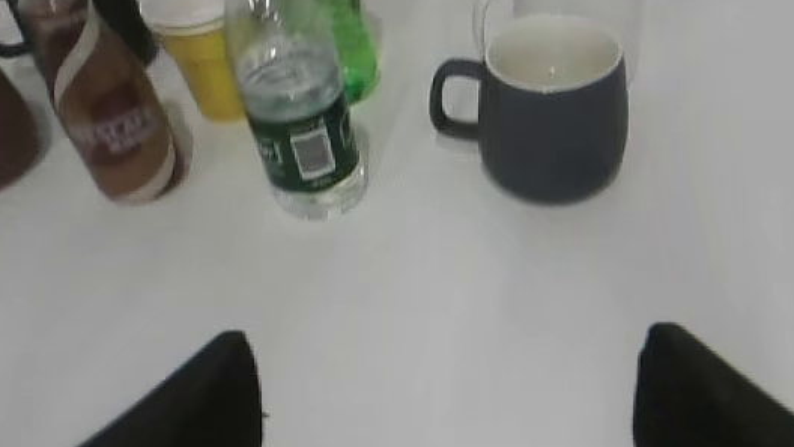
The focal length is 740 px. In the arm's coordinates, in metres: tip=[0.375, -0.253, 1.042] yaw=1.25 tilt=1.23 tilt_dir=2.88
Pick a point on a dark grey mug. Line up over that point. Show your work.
Dark grey mug: at (549, 130)
Going straight down, the gripper lands: below the image
Gap right in the image ≈ 0.038 m
Gap up in the image ≈ 0.244 m
Image right, in the arm's axes = (cos(yaw), sin(yaw)) = (cos(1.25), sin(1.25)) = (0.315, 0.949)
Image up, in the arm's axes = (-sin(yaw), cos(yaw)) = (-0.949, 0.315)
Move = gap right · image right + gap up · image up = 0.038 · (0.315, 0.949) + 0.244 · (-0.949, 0.315) = (-0.220, 0.113) m
Goal = tip + move = (0.375, -0.253) + (-0.220, 0.113) = (0.155, -0.140) m
Length of the move = √((-0.220)² + 0.113²) = 0.247 m
Lined up before the move (within 0.02 m)? 0.247 ≥ 0.02, so no
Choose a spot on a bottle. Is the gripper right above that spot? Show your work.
Bottle: at (281, 48)
Going straight down, the gripper lands: below the image
Gap right in the image ≈ -0.091 m
Gap up in the image ≈ 0.261 m
Image right, in the arm's axes = (cos(yaw), sin(yaw)) = (cos(1.25), sin(1.25)) = (0.315, 0.949)
Image up, in the arm's axes = (-sin(yaw), cos(yaw)) = (-0.949, 0.315)
Move = gap right · image right + gap up · image up = -0.091 · (0.315, 0.949) + 0.261 · (-0.949, 0.315) = (-0.276, -0.004) m
Goal = tip + move = (0.375, -0.253) + (-0.276, -0.004) = (0.099, -0.257) m
Length of the move = √((-0.276)² + (-0.004)²) = 0.276 m
Lined up (within 0.02 m)? 0.276 ≥ 0.02, so no
